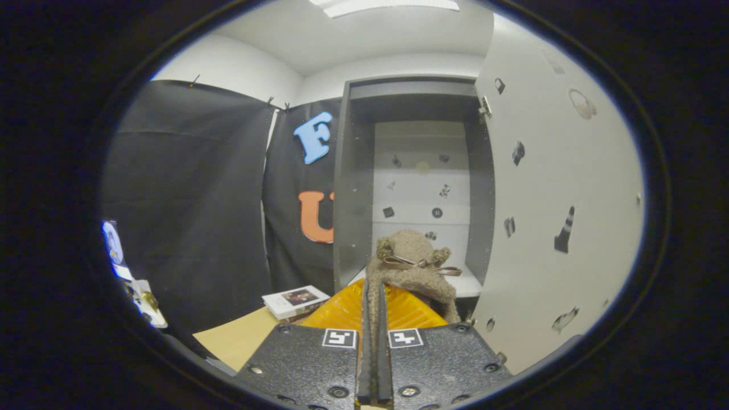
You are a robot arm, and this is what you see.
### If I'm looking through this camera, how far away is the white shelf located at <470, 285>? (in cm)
around 38.4 centimetres

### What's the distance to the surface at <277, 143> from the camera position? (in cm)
around 103.8 centimetres

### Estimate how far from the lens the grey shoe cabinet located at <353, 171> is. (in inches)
around 18.4 inches

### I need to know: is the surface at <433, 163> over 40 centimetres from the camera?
yes

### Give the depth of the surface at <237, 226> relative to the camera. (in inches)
around 32.8 inches

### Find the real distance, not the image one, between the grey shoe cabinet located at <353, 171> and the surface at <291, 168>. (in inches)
around 28.0 inches

